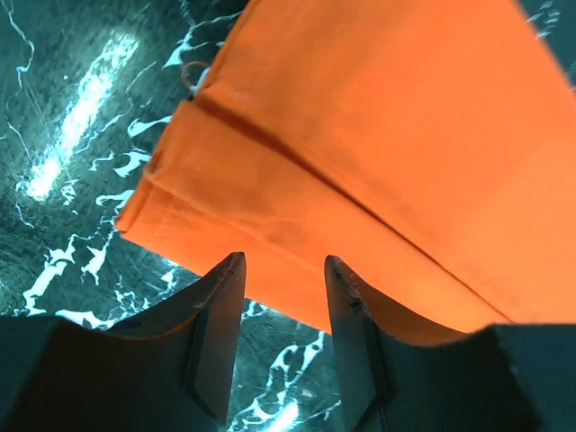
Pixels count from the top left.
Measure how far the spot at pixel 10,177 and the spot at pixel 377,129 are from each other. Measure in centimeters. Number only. 16.8
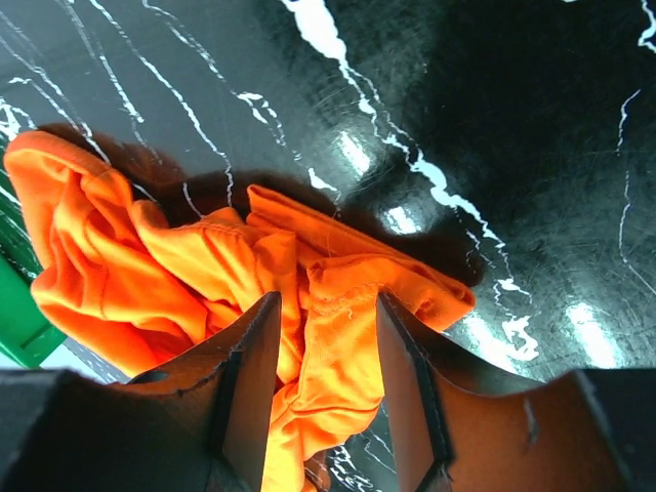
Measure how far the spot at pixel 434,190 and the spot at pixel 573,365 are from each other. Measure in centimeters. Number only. 8.0
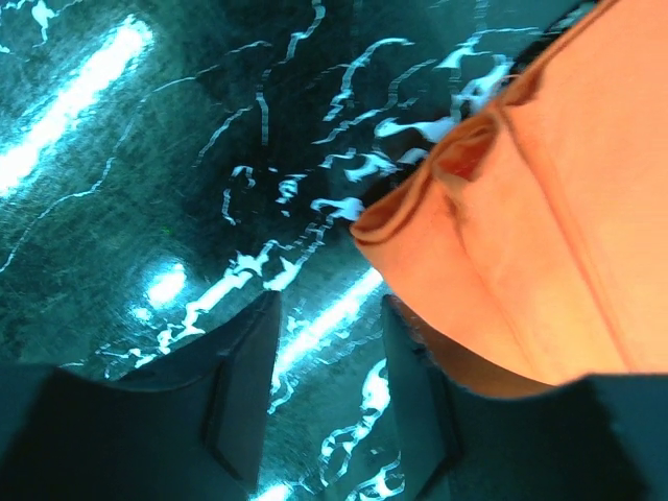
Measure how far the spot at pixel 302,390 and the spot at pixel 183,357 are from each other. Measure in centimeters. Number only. 12.0
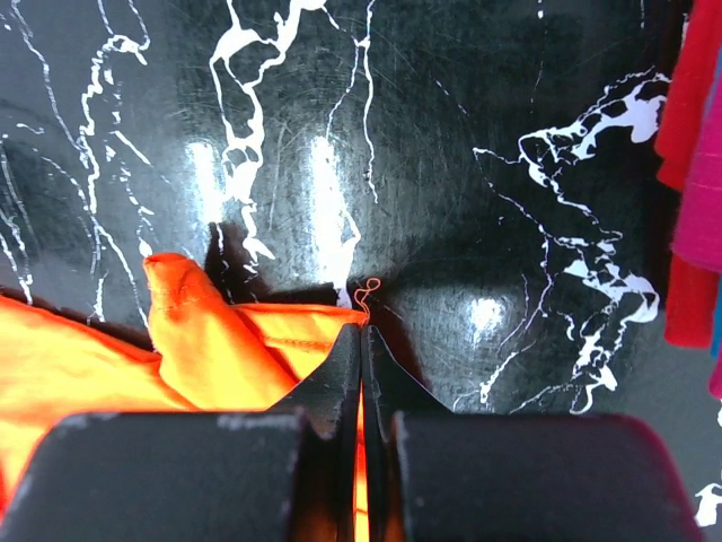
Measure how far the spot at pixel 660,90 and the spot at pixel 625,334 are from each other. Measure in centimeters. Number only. 7.4
